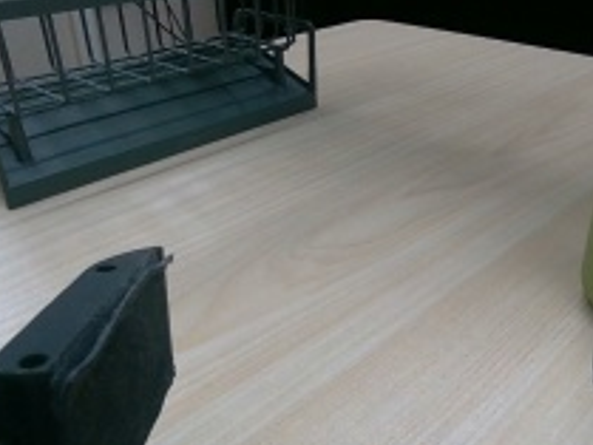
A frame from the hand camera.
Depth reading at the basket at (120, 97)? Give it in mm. 411 millimeters
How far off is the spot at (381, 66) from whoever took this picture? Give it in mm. 575 millimeters
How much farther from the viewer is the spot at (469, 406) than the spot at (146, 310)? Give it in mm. 107 millimeters
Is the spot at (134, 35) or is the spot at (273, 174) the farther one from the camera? The spot at (134, 35)
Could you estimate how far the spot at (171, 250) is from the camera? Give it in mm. 297 millimeters
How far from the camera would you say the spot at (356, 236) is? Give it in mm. 300 millimeters
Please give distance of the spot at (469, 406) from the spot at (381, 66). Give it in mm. 429 millimeters
